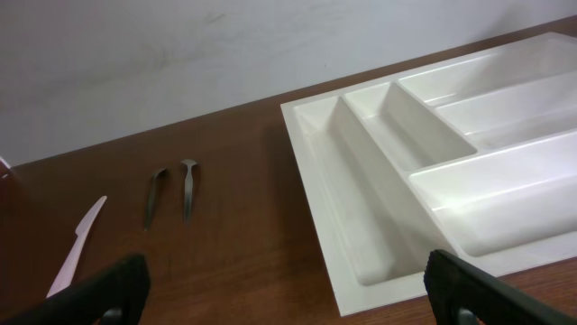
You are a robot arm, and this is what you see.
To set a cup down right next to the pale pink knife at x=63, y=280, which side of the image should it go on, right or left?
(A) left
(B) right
A
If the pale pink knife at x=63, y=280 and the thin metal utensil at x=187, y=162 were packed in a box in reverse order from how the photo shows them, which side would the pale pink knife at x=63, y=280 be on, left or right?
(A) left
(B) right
B
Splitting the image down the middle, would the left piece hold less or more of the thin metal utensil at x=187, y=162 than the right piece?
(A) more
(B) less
A
